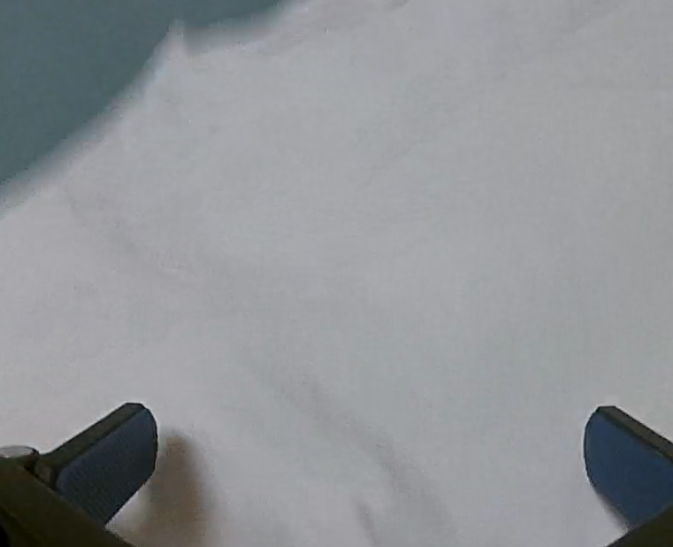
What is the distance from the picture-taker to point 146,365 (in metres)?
0.19

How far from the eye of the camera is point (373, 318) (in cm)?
18.8

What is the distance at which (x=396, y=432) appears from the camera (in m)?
0.17

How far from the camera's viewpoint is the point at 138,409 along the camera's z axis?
137 millimetres

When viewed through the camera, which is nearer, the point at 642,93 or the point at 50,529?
the point at 50,529

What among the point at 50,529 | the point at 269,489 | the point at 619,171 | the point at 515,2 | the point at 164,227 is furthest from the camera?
the point at 515,2

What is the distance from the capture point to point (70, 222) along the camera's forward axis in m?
0.24

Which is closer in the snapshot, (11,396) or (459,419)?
(459,419)

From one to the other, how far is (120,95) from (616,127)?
0.709 feet

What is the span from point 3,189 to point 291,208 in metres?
0.15

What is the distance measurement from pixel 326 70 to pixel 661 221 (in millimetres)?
143

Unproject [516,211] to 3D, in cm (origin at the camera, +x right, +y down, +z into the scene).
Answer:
(5.6, -1.9, 19.8)

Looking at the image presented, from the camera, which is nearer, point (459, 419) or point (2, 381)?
point (459, 419)

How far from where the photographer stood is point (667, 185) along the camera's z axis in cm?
19.0

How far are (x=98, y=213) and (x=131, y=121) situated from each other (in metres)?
0.05

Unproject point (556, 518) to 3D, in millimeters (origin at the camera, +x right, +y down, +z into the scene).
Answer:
(53, 60, 147)

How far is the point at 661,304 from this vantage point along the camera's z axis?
0.17 meters

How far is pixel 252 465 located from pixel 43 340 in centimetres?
9.1

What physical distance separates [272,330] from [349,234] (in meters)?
0.04

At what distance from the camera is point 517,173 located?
20.6cm

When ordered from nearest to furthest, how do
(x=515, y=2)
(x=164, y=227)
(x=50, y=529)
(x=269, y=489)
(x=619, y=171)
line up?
(x=50, y=529), (x=269, y=489), (x=619, y=171), (x=164, y=227), (x=515, y=2)

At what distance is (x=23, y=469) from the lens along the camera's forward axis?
3.67 inches

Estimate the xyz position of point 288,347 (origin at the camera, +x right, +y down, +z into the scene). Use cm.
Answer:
(-1.4, 2.1, 18.8)
